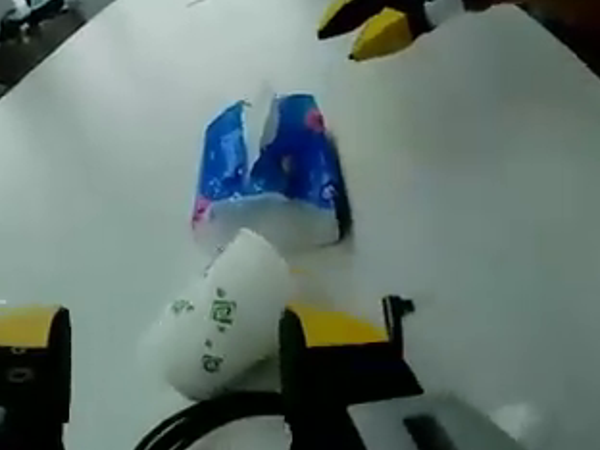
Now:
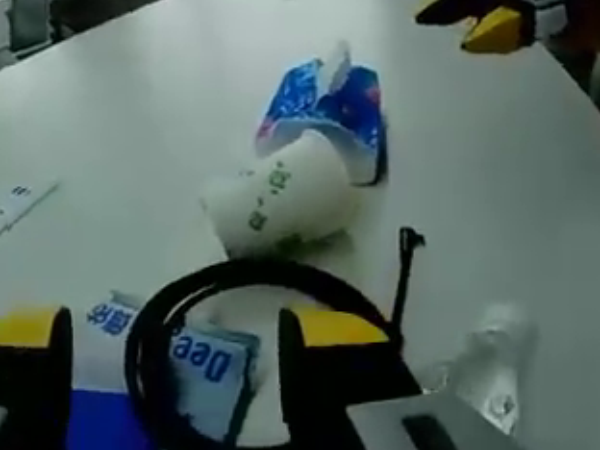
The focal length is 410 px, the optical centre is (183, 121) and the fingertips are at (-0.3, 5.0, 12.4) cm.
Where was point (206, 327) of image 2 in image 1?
out of view
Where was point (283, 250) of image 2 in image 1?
[253, 374]
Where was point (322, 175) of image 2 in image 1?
[269, 293]
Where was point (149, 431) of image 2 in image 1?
out of view
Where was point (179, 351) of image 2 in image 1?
out of view
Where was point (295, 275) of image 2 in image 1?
[270, 403]
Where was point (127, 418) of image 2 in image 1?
out of view
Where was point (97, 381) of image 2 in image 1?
out of view
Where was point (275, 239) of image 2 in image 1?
[240, 368]
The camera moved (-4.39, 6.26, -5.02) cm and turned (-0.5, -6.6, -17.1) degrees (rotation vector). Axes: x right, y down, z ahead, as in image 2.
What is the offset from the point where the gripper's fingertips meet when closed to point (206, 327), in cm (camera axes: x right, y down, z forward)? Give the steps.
Same point in image 1: out of view, so can't triangulate
Estimated depth ≈ 18.8 cm
Right of the camera ≈ 1.2 cm
Down from the camera ≈ 10.4 cm
From the fingertips = (right, down, depth) - fingertips = (1.2, 10.4, 18.8) - (-0.3, 5.0, 12.4) = (1.5, 5.4, 6.4) cm
Between the fingers? no
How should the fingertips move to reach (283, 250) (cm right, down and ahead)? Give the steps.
Same point in image 1: (253, 374)
Lens distortion: too large to triangulate
Estimated depth ≈ 23.6 cm
Right of the camera ≈ 6.1 cm
Down from the camera ≈ 7.9 cm
From the fingertips = (right, down, depth) - fingertips = (6.1, 7.9, 23.6) - (-0.3, 5.0, 12.4) = (6.4, 2.9, 11.2) cm
Between the fingers? no
